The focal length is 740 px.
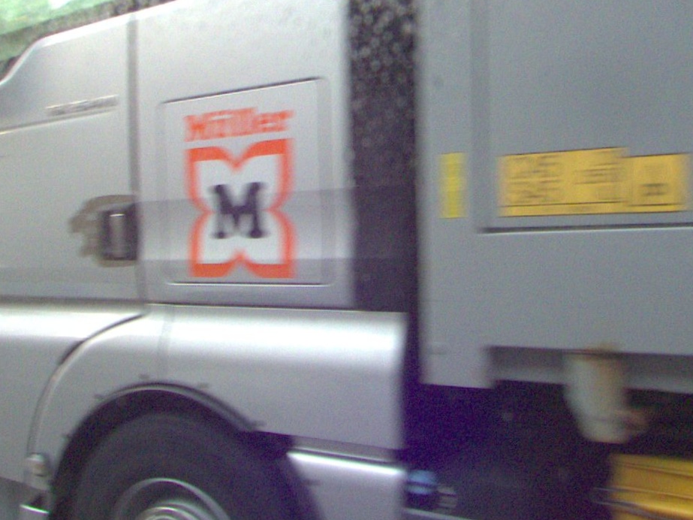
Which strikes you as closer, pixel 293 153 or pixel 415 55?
pixel 415 55

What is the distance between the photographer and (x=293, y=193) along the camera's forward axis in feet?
6.72

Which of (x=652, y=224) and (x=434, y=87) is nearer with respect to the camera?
(x=652, y=224)

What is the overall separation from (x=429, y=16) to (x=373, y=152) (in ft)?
1.32

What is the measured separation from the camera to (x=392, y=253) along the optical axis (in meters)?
2.00

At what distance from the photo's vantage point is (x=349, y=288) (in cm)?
206

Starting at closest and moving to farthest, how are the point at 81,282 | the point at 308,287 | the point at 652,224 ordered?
1. the point at 652,224
2. the point at 308,287
3. the point at 81,282

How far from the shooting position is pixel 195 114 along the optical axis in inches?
83.5

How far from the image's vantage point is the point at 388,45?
2.01 meters

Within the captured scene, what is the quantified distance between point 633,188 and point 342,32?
0.88 metres

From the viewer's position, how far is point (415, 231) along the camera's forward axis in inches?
77.9

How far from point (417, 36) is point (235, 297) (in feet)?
2.85

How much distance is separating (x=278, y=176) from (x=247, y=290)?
0.33 meters

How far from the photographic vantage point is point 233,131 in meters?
2.10

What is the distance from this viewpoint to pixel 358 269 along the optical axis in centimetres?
206

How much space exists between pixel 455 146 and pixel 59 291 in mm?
1496

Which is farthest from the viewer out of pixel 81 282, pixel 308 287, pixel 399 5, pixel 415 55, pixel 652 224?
pixel 81 282

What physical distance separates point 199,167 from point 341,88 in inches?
18.4

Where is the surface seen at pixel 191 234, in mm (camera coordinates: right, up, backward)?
(-455, 72, -2137)

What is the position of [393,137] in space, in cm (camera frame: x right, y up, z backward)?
(12, 31, -193)

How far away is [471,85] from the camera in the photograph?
5.57 feet

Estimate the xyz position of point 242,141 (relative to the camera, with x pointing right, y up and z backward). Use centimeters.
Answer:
(-31, 34, -218)

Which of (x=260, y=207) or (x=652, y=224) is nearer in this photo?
(x=652, y=224)
